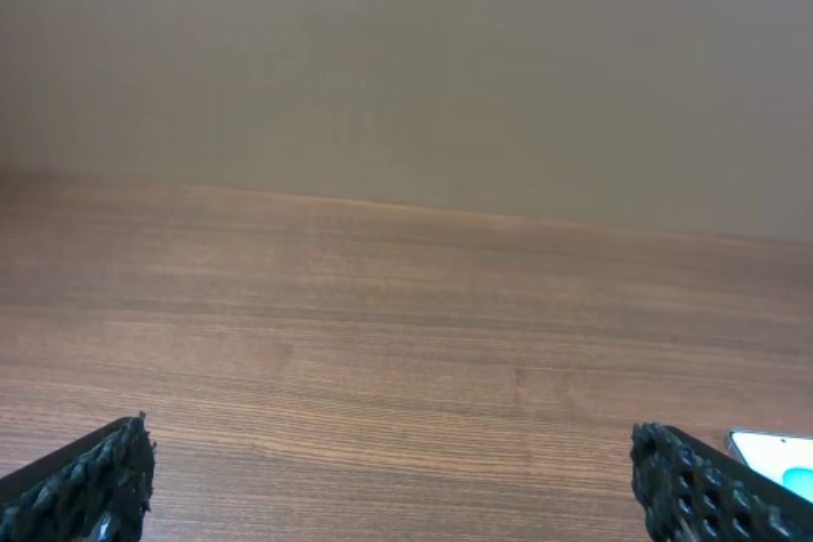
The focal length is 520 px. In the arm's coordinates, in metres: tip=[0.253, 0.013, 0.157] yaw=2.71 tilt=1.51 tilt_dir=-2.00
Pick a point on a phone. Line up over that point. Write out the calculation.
Phone: at (805, 462)
Going straight down, the gripper lands: below the image
Offset right in the image ≈ 0.262 m
Offset up in the image ≈ 0.151 m
Image right, in the arm's axes = (cos(yaw), sin(yaw)) = (cos(2.71), sin(2.71)) = (-0.908, 0.418)
Image up, in the arm's axes = (-sin(yaw), cos(yaw)) = (-0.418, -0.908)
Move = offset right × image right + offset up × image up = 0.262 × (-0.908, 0.418) + 0.151 × (-0.418, -0.908) = (-0.301, -0.028) m
Target = tip + move = (0.253, 0.013) + (-0.301, -0.028) = (-0.048, -0.015) m
Length of the move = √((-0.301)² + (-0.028)²) = 0.302 m
Lined up before moving (within 0.02 m)? 0.302 ≥ 0.02, so no
